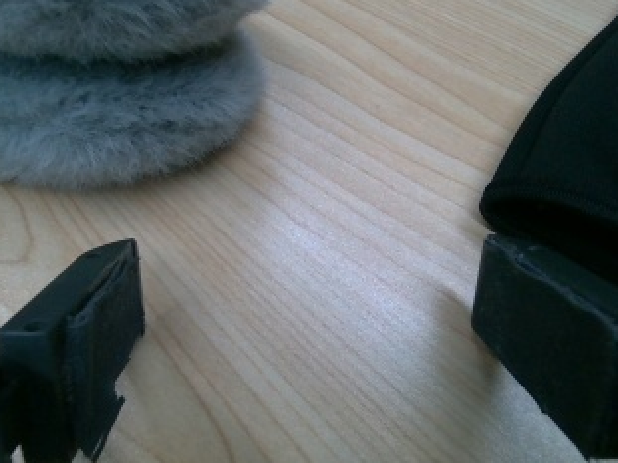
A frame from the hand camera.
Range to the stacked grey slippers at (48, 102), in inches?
4.0 in
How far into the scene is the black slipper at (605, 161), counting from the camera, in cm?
12.2 cm
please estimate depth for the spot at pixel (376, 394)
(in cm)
9.8 cm
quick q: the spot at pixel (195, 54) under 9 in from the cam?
Yes
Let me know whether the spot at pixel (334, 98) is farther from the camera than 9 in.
No
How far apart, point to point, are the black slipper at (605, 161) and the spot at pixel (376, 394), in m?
0.087 m
